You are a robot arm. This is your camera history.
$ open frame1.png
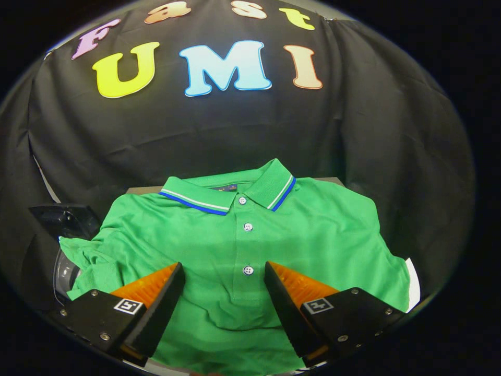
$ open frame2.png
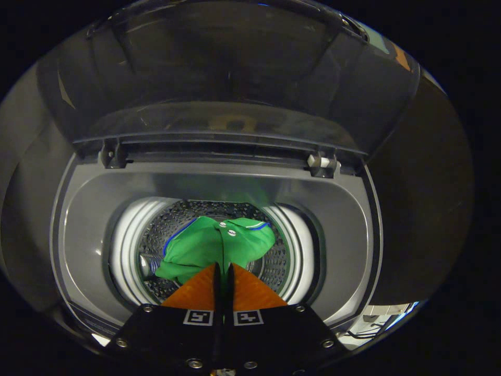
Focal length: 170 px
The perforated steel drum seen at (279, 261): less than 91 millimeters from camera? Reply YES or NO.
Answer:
NO
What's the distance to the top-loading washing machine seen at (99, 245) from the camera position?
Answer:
It's roughly 136 millimeters from the lens.
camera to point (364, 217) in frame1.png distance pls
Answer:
Somewhere near 200 millimeters.
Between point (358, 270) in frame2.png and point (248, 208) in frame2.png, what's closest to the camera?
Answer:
Point (358, 270) in frame2.png.
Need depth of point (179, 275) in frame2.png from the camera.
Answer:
It's 148 millimeters away.
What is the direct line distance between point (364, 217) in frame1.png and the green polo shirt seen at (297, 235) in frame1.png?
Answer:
roughly 112 millimeters
